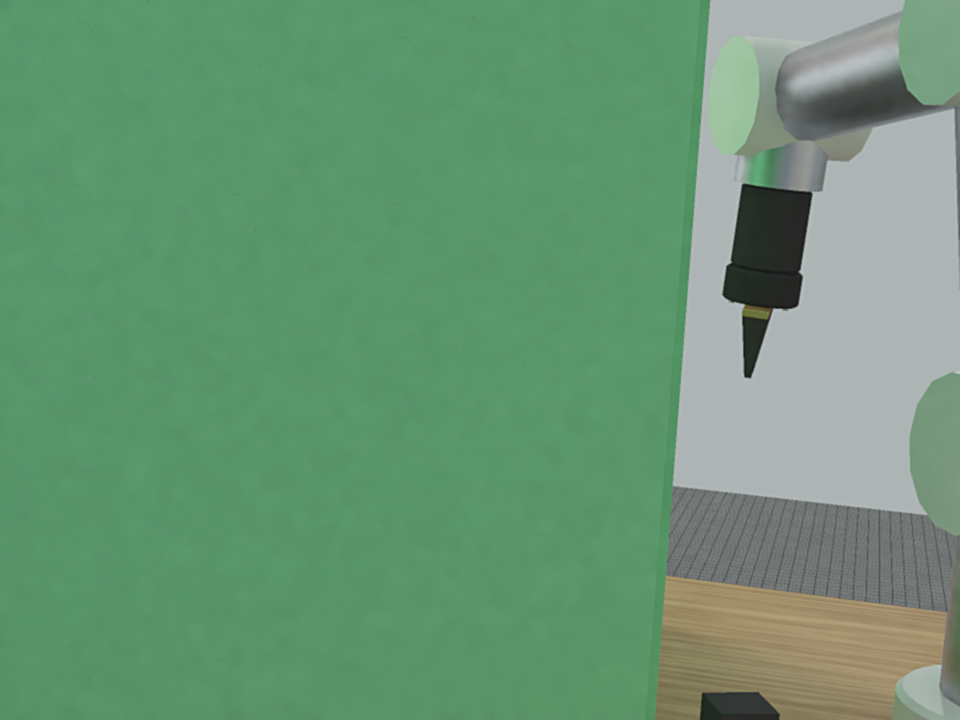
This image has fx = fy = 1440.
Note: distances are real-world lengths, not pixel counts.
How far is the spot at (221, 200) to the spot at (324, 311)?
Somewhere around 8.1 cm.

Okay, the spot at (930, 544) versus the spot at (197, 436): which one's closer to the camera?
Looks like the spot at (197, 436).

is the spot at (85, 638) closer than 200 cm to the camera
Yes

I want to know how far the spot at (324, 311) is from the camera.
I'd estimate 77.4 cm.

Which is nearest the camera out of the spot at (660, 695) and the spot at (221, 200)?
The spot at (221, 200) is the nearer one.

